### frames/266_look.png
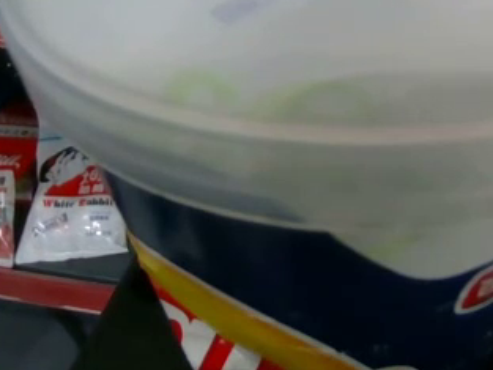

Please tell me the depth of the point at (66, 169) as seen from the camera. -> 66.0 centimeters.
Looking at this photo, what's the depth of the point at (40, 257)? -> 63.6 centimeters.
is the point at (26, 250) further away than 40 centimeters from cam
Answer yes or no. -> Yes.
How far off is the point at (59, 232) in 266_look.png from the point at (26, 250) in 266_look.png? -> 4.6 centimeters.
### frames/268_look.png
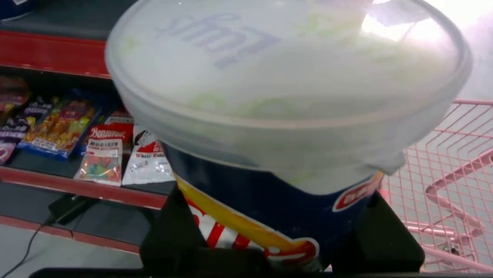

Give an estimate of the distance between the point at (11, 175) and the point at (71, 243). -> 44.8 centimeters.
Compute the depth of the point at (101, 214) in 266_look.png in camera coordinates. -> 63.8 centimeters.
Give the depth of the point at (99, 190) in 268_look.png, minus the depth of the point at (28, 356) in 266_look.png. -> -34.0 centimeters.
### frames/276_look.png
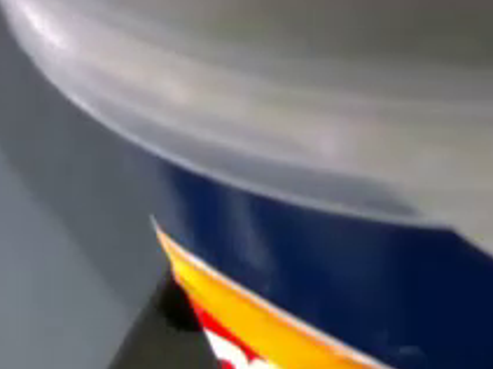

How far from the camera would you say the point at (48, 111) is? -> 40.2 centimeters.
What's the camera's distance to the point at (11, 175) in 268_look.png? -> 68.1 centimeters.
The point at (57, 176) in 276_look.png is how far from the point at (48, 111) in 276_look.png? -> 4.6 centimeters.
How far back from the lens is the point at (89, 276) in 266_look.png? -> 62.5 centimeters.
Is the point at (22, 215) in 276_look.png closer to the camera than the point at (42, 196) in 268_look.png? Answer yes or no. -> Yes.
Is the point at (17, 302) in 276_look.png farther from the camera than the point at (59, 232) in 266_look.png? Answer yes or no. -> No.
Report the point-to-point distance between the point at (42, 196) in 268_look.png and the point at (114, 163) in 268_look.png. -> 61.5 centimeters.
